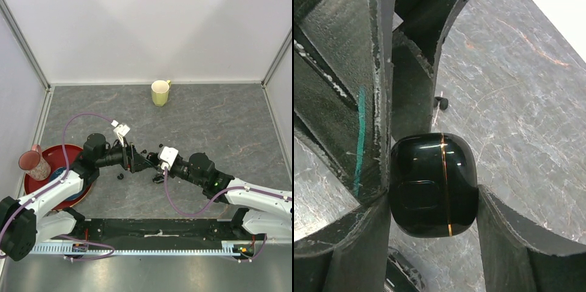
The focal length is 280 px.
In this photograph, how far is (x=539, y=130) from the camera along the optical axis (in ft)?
1.46

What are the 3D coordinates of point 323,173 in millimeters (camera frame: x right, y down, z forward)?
(-131, 31, 307)

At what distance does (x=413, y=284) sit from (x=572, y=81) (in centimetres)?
48.6

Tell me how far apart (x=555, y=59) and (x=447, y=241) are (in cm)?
44.9

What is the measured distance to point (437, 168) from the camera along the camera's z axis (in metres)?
0.13

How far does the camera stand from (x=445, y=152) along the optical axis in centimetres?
12.7

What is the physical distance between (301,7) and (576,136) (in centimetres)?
46.8

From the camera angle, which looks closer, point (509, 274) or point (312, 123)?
point (509, 274)

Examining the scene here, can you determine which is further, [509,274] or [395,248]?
[395,248]

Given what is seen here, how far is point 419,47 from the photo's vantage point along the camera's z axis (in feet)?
0.56

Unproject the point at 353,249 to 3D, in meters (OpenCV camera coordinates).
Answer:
(-0.024, 0.029, 0.075)

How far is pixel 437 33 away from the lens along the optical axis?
0.17 m

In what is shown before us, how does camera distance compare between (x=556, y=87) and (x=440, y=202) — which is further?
(x=556, y=87)

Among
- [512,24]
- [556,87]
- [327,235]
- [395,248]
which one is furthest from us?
[512,24]

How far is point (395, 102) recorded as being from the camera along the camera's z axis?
0.18 m

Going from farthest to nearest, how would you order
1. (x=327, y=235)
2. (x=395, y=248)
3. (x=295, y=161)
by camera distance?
(x=295, y=161) > (x=395, y=248) > (x=327, y=235)

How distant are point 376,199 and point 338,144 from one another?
0.103 feet

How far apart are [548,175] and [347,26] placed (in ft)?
1.24

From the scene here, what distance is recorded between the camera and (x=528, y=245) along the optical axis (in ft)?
0.23

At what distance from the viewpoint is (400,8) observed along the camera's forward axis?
16.4 centimetres

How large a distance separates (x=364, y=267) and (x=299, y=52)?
74 millimetres

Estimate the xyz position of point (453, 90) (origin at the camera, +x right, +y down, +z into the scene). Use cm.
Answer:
(2.0, -8.7, 43.4)

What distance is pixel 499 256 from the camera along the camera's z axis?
0.09 meters
